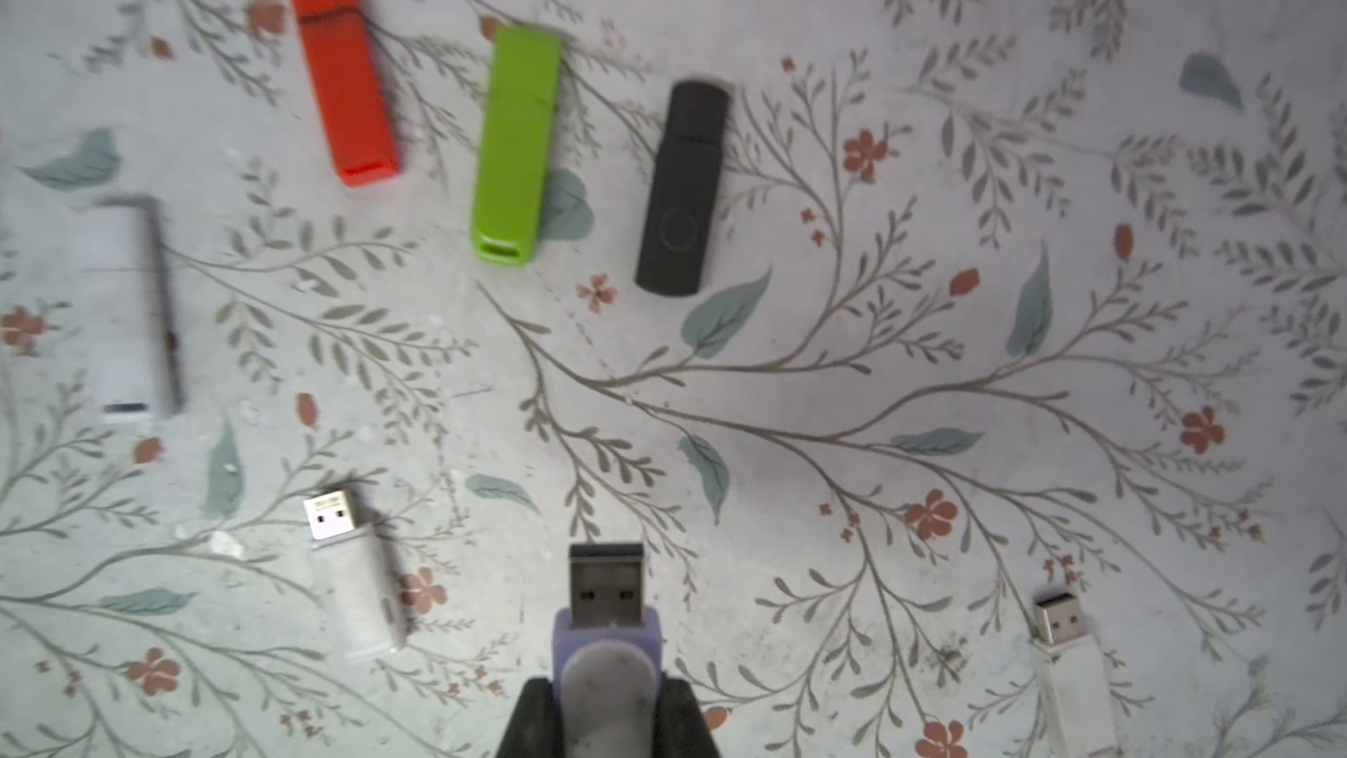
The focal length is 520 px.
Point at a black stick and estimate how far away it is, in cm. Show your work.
Pixel: (681, 189)
Endpoints: (651, 182), (717, 194)
Apparent size = √((717 - 651)² + (194 - 182)²) = 67 px
Physical size ≈ 1.9 cm
Depth = focal length × physical size / apparent size = 520 × 1.9 / 67 = 14.7 cm
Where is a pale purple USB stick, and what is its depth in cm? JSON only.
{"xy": [607, 652], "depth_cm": 8.5}
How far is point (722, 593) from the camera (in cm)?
17.0
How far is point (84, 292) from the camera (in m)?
0.144
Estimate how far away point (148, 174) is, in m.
0.149
